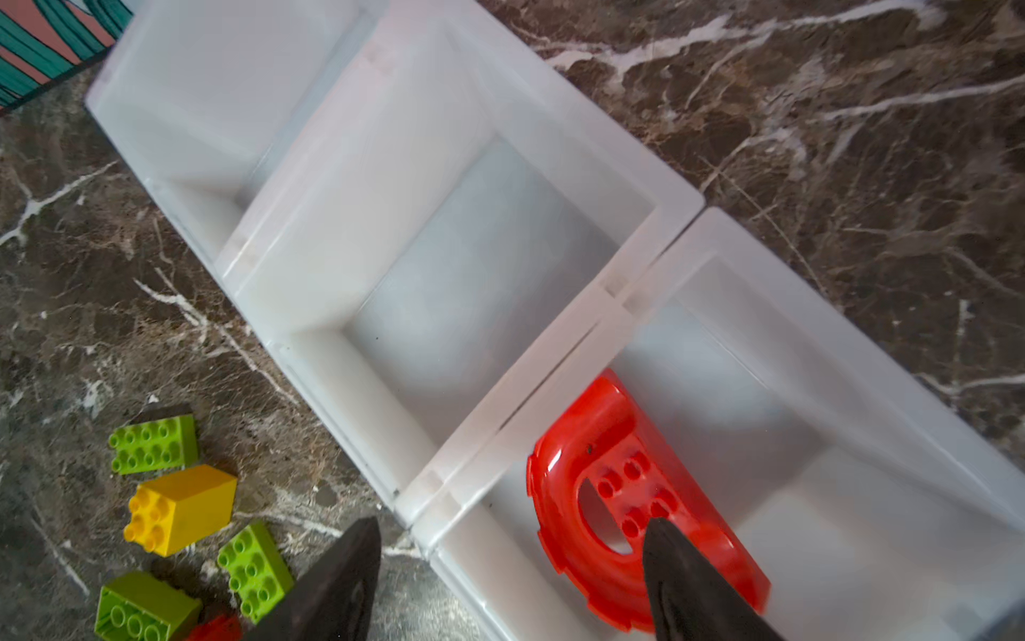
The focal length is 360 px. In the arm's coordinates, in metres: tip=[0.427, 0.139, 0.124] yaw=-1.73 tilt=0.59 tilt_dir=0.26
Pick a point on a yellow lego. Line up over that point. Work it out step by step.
Yellow lego: pixel (179, 506)
Going straight down, the gripper lands at: (544, 466)
Offset right in the picture: about -0.215 m
Offset up in the picture: about -0.037 m
Picture right, in the arm's axes = (cos(yaw), sin(yaw)) = (cos(-1.73), sin(-1.73)) = (-0.159, -0.987)
Picture up, in the arm's axes = (-sin(yaw), cos(yaw)) = (0.987, -0.159)
Move = offset right * picture right + offset up * picture up = -0.215 * (-0.159, -0.987) + (-0.037) * (0.987, -0.159) = (-0.002, 0.218) m
Target = tip + move = (0.427, 0.139) + (-0.002, 0.218) = (0.425, 0.357) m
Distance to move = sqrt((-0.002)^2 + 0.218^2) = 0.218 m
Lined up before moving (within 0.02 m)? 0.218 >= 0.02, so no
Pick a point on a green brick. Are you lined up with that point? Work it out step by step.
Green brick: pixel (261, 581)
Going straight down, the gripper lands at: (544, 466)
Offset right in the picture: about -0.185 m
Offset up in the picture: about -0.088 m
Picture right, in the arm's axes = (cos(yaw), sin(yaw)) = (cos(-1.73), sin(-1.73)) = (-0.159, -0.987)
Picture up, in the arm's axes = (-sin(yaw), cos(yaw)) = (0.987, -0.159)
Move = offset right * picture right + offset up * picture up = -0.185 * (-0.159, -0.987) + (-0.088) * (0.987, -0.159) = (-0.057, 0.197) m
Target = tip + move = (0.427, 0.139) + (-0.057, 0.197) = (0.370, 0.336) m
Distance to move = sqrt((-0.057)^2 + 0.197^2) = 0.205 m
Lined up (within 0.02 m)? 0.205 >= 0.02, so no
